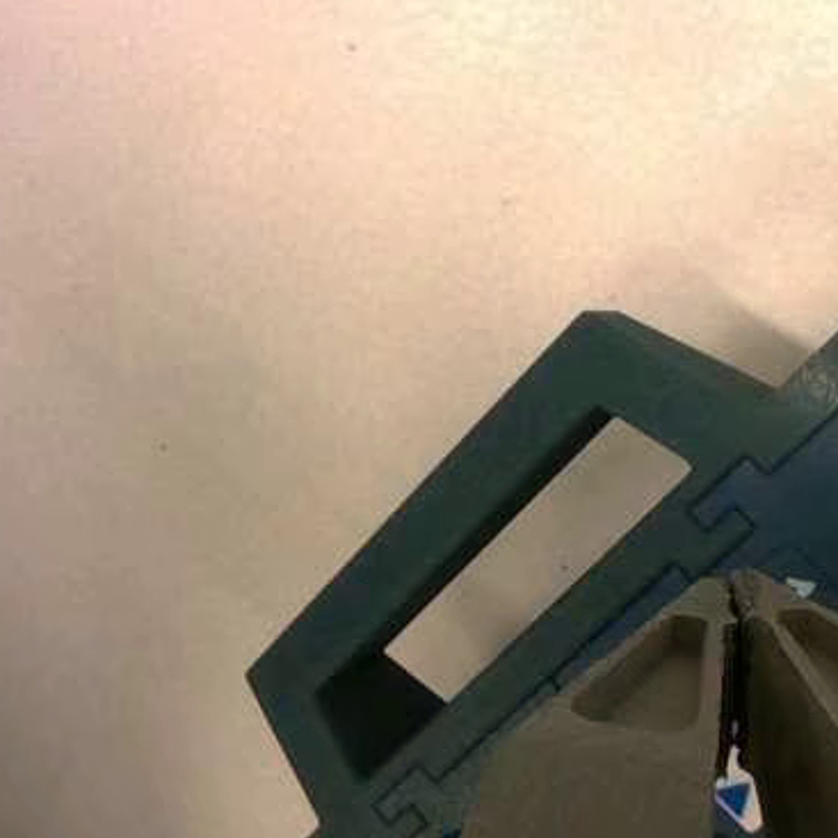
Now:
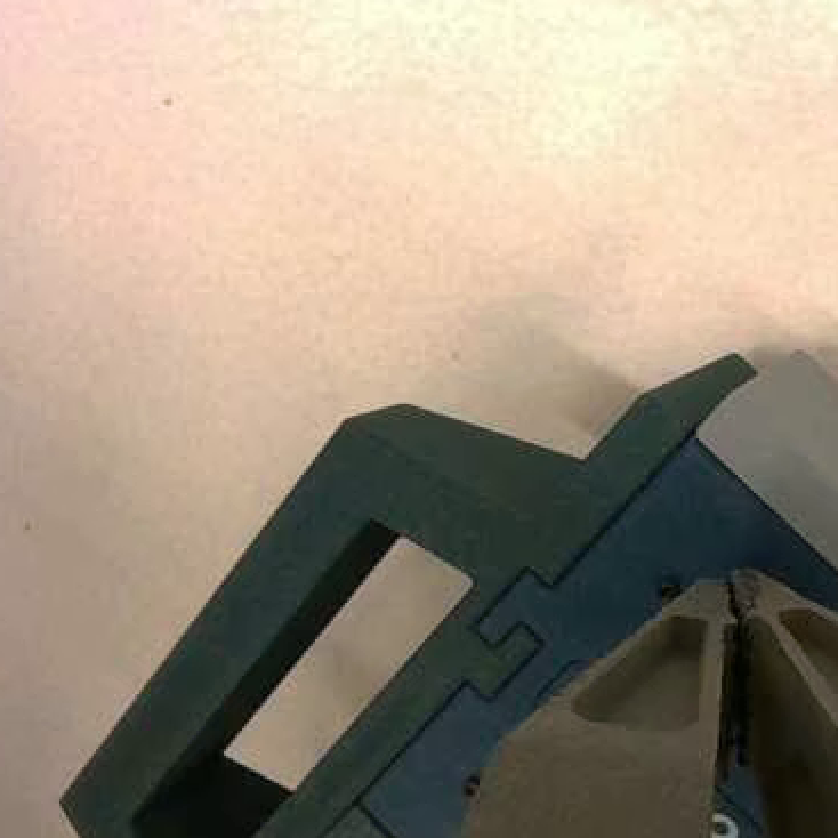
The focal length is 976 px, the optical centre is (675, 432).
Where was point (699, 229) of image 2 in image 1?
out of view
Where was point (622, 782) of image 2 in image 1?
on the gripper
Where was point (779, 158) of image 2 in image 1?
out of view
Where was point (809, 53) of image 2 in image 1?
out of view
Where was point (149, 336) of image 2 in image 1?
[308, 267]
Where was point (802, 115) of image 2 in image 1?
out of view
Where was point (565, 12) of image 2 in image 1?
out of view
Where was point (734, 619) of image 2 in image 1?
on the gripper
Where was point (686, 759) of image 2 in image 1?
on the gripper
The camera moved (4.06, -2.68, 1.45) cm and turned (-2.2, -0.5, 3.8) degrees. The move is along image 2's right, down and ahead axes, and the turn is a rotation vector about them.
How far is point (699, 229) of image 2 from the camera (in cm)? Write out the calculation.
Same point in image 1: out of view, so can't triangulate
Depth by eye ≈ 23.9 cm
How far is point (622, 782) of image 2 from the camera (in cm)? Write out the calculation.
Same point in image 1: it moves with the camera, so can't triangulate
Depth by eye ≈ 7.6 cm
